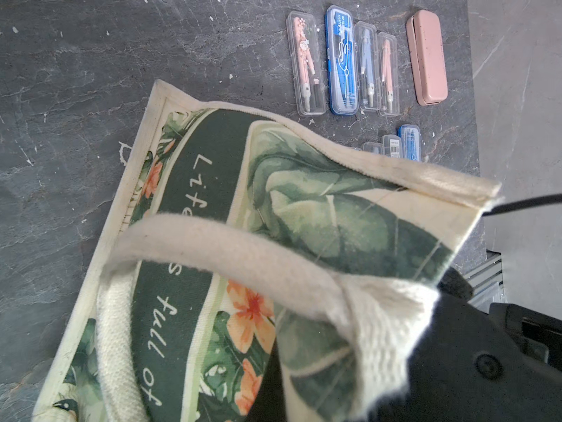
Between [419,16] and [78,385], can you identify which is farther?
[419,16]

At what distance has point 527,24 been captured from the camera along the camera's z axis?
48.6 cm

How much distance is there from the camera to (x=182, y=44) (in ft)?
0.957

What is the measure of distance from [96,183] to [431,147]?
581 millimetres

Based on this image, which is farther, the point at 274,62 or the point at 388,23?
the point at 388,23

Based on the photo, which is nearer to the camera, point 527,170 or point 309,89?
point 309,89

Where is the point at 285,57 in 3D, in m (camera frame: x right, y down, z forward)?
(0.008, -0.214, 0.344)

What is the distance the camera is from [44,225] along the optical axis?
25.2cm

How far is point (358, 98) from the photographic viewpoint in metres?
0.396

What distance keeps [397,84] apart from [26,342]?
0.615 metres

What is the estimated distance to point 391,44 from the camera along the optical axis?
0.420m

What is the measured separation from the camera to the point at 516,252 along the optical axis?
58.6cm

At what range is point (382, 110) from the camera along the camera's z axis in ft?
1.380

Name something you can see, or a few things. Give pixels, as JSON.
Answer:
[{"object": "handle", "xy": [216, 251]}]

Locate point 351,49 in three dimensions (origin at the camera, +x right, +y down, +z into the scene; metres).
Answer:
(0.119, -0.254, 0.380)

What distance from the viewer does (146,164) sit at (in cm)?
27.6

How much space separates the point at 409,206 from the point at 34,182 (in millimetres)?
332

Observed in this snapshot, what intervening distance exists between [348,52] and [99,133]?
0.368 metres
